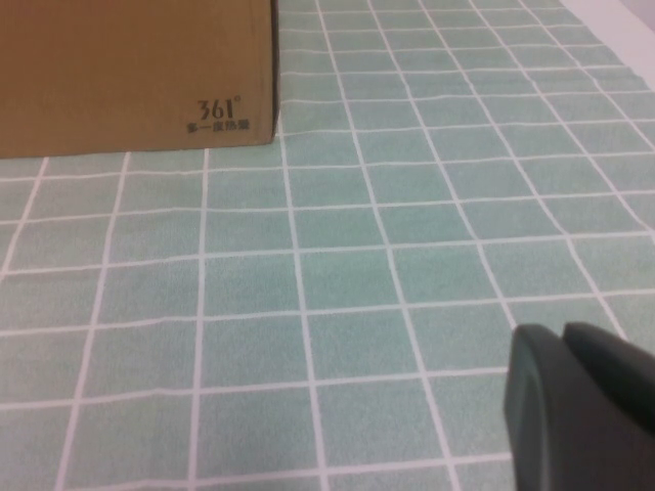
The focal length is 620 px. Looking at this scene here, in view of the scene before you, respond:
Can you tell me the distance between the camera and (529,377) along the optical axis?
97 millimetres

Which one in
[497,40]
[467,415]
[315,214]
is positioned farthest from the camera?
[497,40]

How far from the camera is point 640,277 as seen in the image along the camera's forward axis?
319mm

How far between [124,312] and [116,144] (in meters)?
0.141

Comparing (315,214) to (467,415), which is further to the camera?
(315,214)

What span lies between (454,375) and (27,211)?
0.251 meters

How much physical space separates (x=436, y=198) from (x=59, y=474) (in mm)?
241

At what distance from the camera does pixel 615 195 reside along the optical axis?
0.371 meters

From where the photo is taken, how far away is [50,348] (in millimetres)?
278

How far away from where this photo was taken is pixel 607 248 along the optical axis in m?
0.335

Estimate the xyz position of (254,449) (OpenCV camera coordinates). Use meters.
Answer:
(-0.027, 0.074, 0.242)

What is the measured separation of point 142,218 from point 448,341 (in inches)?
7.13

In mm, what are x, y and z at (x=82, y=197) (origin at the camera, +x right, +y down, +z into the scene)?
(-140, -35, 361)

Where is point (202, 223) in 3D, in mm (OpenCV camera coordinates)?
(-68, -19, 345)

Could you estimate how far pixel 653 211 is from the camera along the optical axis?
36.0cm

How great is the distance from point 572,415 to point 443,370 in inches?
7.53

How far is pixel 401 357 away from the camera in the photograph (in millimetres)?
276

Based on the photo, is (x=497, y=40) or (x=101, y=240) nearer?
(x=101, y=240)

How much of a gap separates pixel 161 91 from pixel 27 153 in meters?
0.097

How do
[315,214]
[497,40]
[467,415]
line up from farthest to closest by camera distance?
[497,40]
[315,214]
[467,415]

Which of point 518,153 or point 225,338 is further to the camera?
point 518,153

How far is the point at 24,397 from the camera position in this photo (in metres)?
0.258

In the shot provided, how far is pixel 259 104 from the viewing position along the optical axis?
38.1 cm
